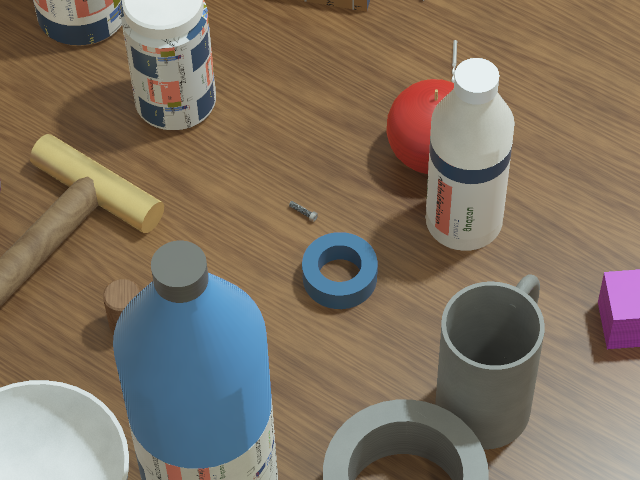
[INFO] distance camera to the bottle at x=469, y=159 (feet): 4.1
[INFO] est. distance the bottle at x=469, y=159 to the hammer at x=72, y=208 (feet): 1.0
[INFO] the mug at x=491, y=339 camera depth (feet): 4.1
[INFO] the hammer at x=72, y=208 distance from lens (feet): 4.4
[INFO] spatial distance the spot at pixel x=590, y=289 to the spot at pixel x=257, y=288 (feet): 0.8
[INFO] distance from the mug at x=491, y=339 to the spot at pixel x=266, y=375 (feet): 0.8
